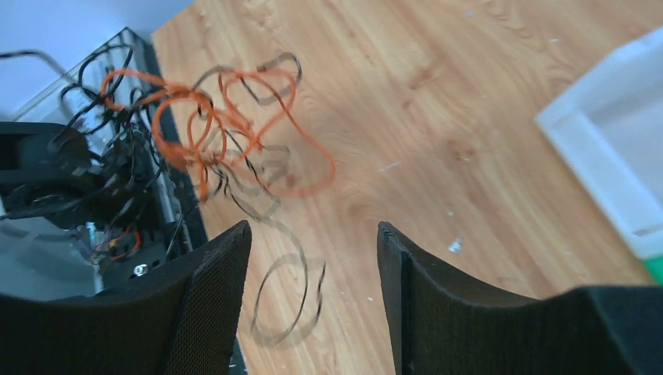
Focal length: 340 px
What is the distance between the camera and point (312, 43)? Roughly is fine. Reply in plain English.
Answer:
From where the picture was taken, point (312, 43) is about 0.40 m away.
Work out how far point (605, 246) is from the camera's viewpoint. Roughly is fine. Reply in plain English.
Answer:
From the viewpoint of this photo, point (605, 246) is 0.25 m away.
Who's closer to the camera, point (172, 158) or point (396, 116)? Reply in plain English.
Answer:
Between point (172, 158) and point (396, 116), the one that comes first in depth is point (396, 116).
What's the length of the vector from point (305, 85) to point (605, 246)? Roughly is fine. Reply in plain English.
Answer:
A straight line from point (305, 85) to point (605, 246) would be 0.31 m long.
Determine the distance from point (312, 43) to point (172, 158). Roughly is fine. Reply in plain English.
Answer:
The direct distance between point (312, 43) and point (172, 158) works out to 0.23 m.
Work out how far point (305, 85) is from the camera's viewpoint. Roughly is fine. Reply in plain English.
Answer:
The image puts point (305, 85) at a depth of 0.39 m.
